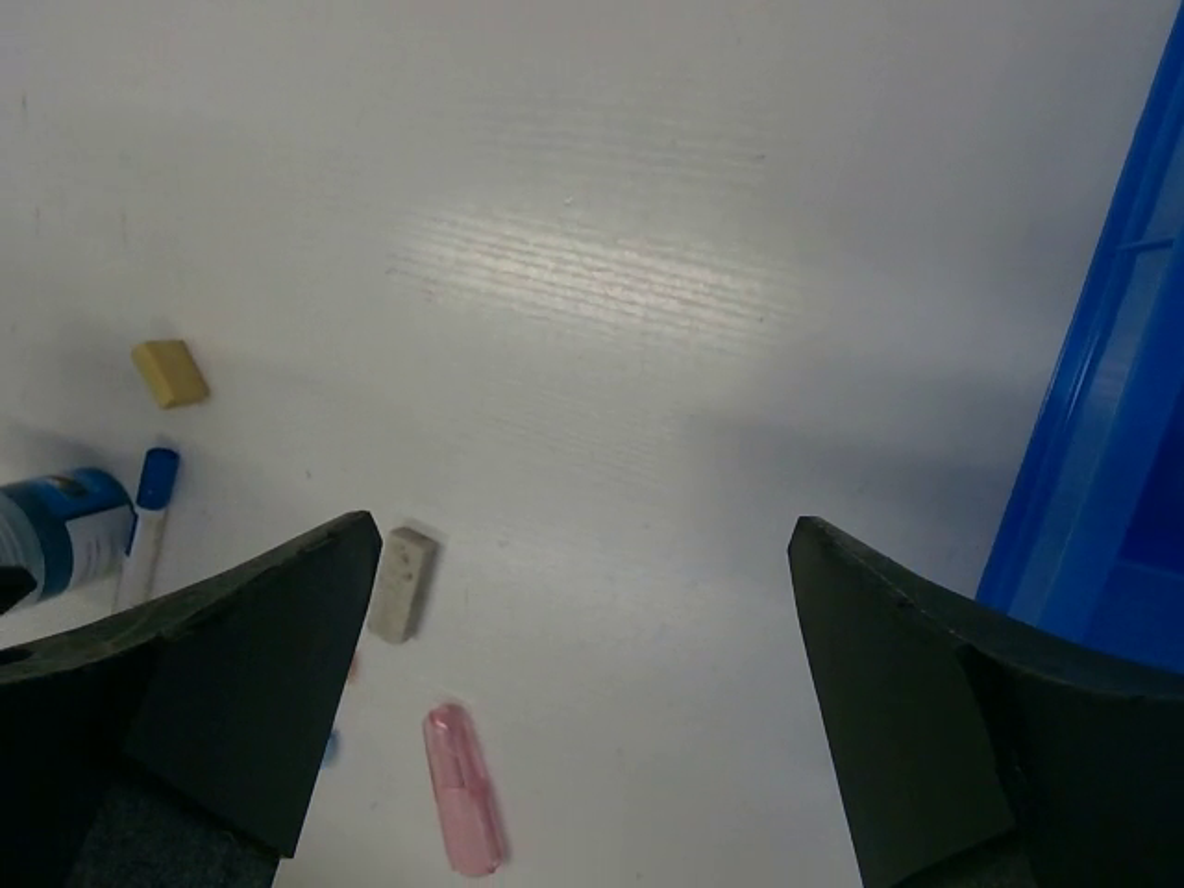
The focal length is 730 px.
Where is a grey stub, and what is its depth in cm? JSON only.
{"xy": [400, 583], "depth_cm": 33.4}
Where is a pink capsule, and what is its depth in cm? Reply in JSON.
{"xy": [463, 787], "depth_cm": 35.1}
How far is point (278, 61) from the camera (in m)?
0.319
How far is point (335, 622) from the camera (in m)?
0.129
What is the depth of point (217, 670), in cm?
9.1
